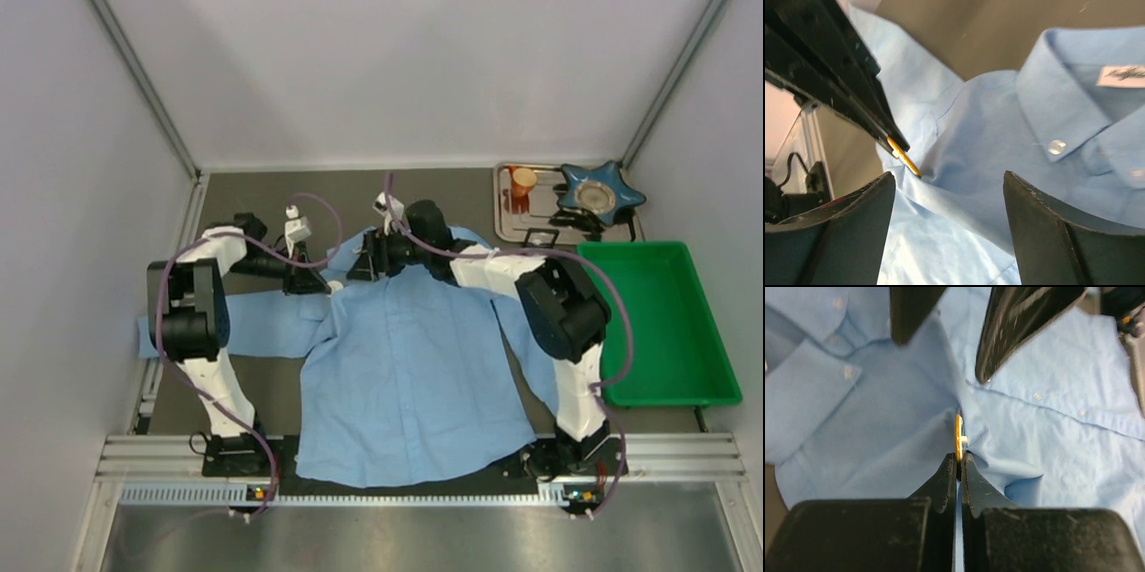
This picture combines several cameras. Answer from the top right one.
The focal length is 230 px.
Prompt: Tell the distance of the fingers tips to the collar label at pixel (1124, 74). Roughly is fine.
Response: I estimate 6 in.

